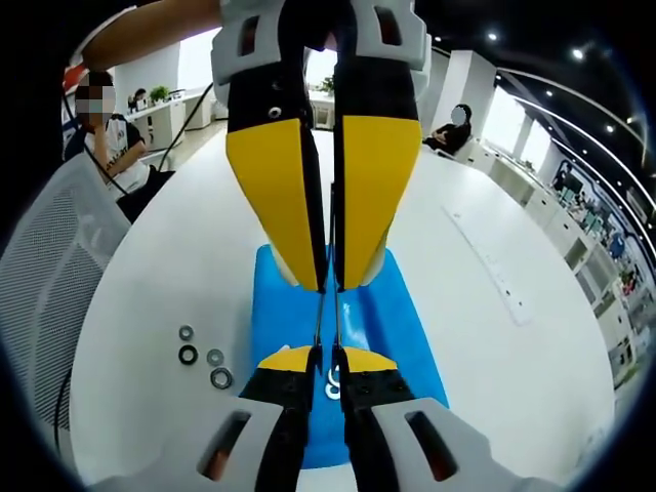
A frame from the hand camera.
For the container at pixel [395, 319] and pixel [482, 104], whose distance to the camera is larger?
pixel [482, 104]
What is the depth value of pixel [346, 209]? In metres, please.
0.052 metres
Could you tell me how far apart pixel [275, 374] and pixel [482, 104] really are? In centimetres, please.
473.1 centimetres
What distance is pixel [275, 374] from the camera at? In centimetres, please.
7.4 centimetres
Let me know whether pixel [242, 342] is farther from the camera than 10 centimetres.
yes
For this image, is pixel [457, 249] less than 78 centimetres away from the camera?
yes
